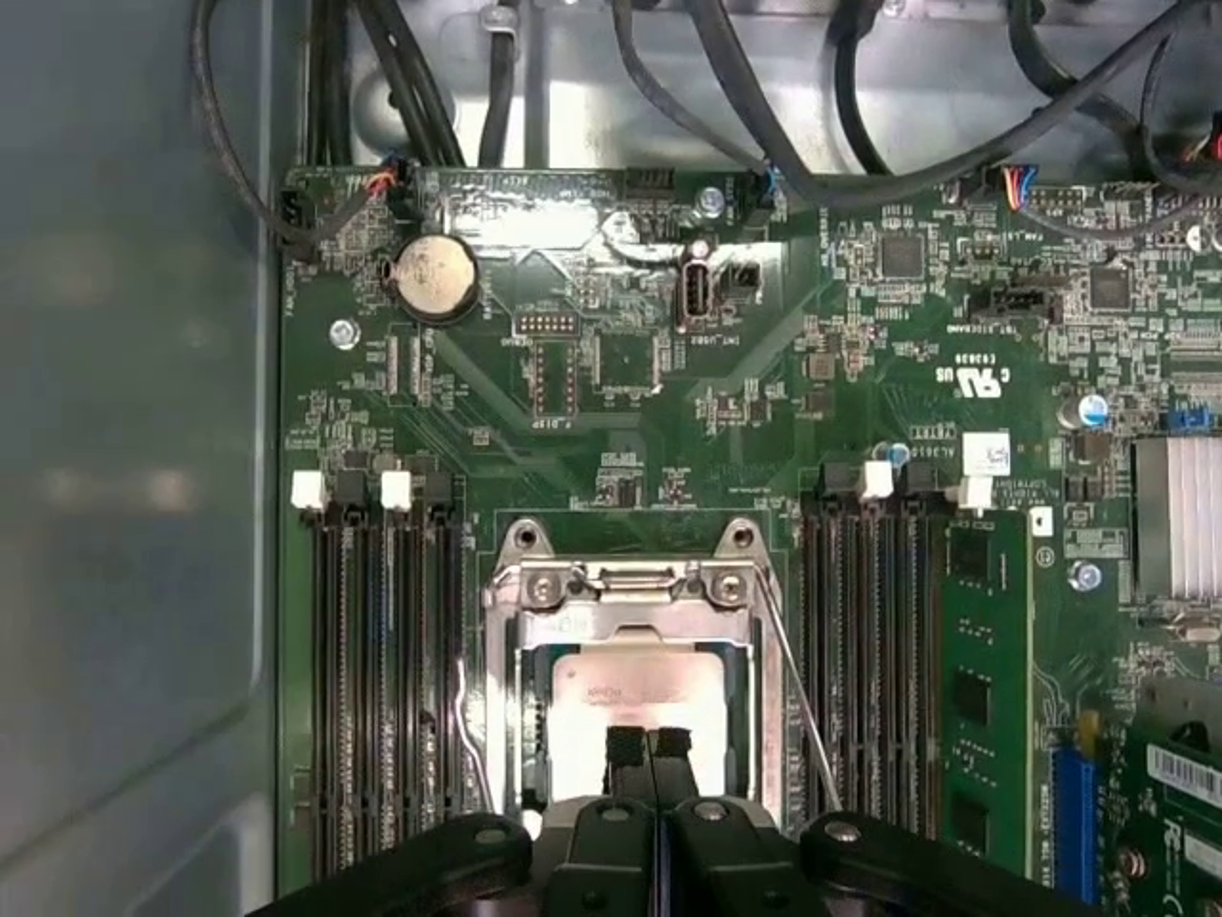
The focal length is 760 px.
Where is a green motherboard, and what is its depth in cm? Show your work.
Position in the image: (913, 392)
Opposite edges: (280, 529), (1166, 537)
Apparent span = √((1166 − 280)² + (537 − 529)²) = 886 px
True span ≈ 22.7 cm
Depth = focal length × true span / apparent span = 760 × 22.7 / 886 = 19.5 cm
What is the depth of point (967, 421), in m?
0.201
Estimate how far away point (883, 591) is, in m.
0.195
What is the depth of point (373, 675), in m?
0.190
